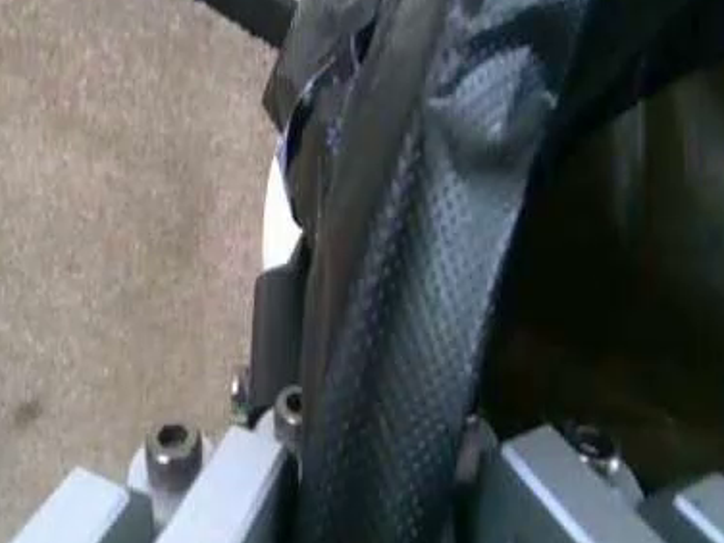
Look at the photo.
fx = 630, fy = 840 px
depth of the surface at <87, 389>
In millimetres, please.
436 millimetres.

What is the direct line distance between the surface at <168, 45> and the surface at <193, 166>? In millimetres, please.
87 millimetres.

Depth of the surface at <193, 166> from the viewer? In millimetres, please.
526 millimetres.

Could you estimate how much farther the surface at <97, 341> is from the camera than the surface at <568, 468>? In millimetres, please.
363 millimetres.

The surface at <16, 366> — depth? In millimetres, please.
409 millimetres.

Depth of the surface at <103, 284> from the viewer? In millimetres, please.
458 millimetres.

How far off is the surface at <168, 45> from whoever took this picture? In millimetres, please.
533 millimetres.

